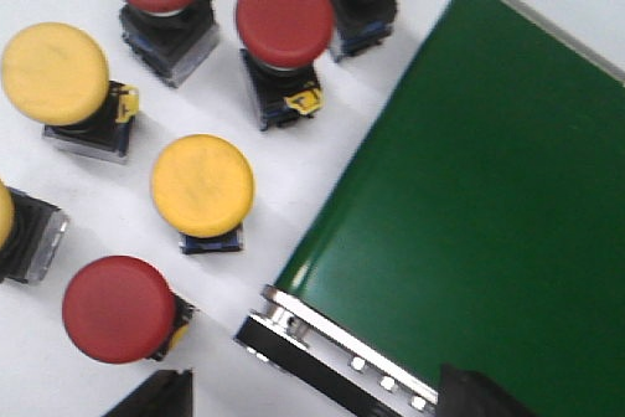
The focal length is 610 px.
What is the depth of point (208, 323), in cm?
29.3
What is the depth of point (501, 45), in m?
0.250
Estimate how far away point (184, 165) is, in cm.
22.4
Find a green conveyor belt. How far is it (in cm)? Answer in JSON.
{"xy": [514, 230], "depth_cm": 24.4}
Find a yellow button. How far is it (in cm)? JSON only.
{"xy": [53, 67], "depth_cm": 22.3}
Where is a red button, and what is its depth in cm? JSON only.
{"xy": [117, 313], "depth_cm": 21.6}
